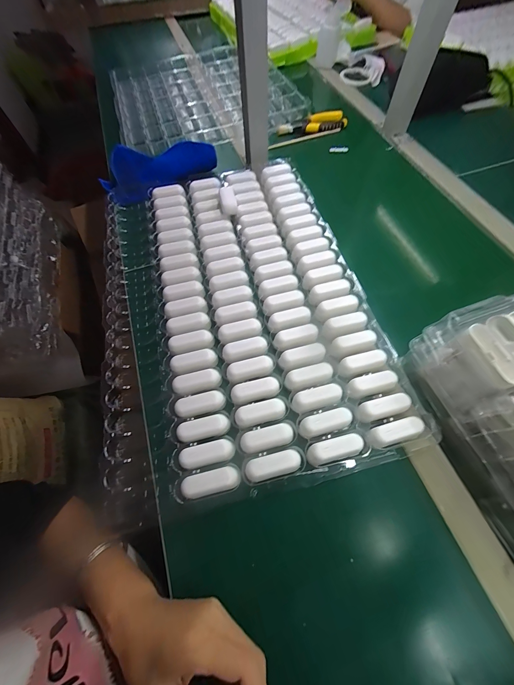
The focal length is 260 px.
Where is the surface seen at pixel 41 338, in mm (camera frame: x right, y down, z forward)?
(-594, -12, 726)

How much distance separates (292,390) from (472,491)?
0.232 meters

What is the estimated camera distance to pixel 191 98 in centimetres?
69.8

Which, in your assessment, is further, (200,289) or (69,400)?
(69,400)

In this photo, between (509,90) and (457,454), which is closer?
(457,454)

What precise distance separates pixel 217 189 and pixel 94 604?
603mm

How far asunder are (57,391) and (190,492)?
85.2 centimetres

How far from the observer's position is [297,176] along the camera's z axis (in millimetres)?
526

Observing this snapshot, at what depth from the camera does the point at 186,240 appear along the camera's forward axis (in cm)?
45.8

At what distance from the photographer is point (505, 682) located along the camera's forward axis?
0.777 ft

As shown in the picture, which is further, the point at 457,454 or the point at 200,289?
the point at 200,289

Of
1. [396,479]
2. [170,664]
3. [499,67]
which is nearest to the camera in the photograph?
[170,664]

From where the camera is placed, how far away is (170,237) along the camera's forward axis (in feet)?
1.512

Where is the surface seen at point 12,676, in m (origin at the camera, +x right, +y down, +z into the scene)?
(-0.149, 0.204, 0.161)

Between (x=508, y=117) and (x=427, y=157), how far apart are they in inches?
12.98

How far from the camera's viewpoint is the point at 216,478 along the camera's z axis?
29.0cm

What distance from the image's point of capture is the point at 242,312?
0.391 metres

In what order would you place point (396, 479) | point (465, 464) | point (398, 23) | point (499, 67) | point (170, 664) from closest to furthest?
point (170, 664), point (465, 464), point (396, 479), point (499, 67), point (398, 23)

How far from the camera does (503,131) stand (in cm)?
67.1

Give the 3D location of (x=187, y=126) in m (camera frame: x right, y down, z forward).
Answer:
(-0.176, -0.547, 0.665)

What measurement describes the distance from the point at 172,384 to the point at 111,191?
44.2 centimetres

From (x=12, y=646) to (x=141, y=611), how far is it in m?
0.101

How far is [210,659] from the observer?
198 mm
